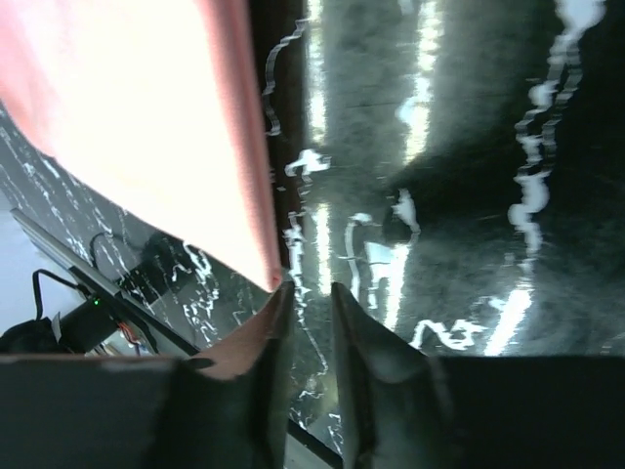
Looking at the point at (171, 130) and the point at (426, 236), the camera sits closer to the point at (426, 236).
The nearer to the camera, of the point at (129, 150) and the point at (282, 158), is the point at (282, 158).
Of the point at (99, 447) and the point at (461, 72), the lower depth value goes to the point at (99, 447).
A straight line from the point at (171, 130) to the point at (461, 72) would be 11 cm long.
